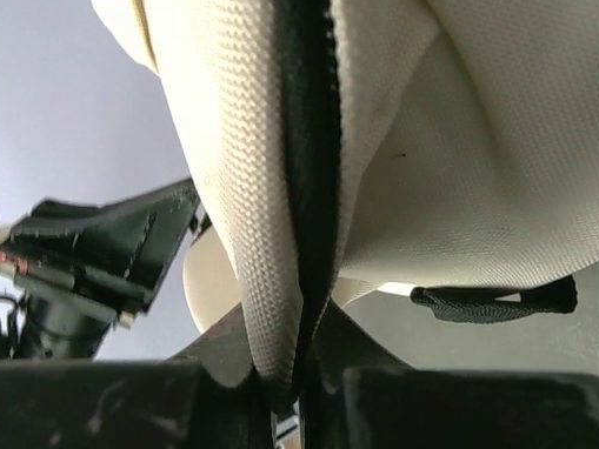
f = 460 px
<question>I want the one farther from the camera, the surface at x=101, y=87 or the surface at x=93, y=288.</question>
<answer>surface at x=101, y=87</answer>
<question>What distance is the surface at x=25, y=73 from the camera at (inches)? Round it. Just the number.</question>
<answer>27</answer>
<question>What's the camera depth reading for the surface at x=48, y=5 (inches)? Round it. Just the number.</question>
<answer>27</answer>
